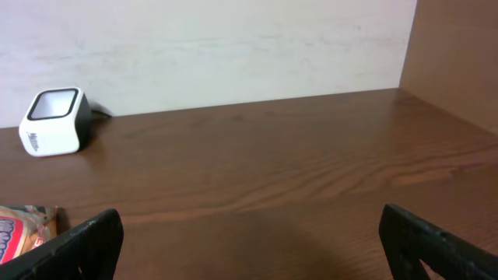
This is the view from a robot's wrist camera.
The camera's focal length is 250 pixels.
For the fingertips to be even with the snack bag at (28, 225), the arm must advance 11.9 cm.
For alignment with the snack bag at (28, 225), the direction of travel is left.
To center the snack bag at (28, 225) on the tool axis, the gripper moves 22.0 cm to the left and 11.2 cm down.
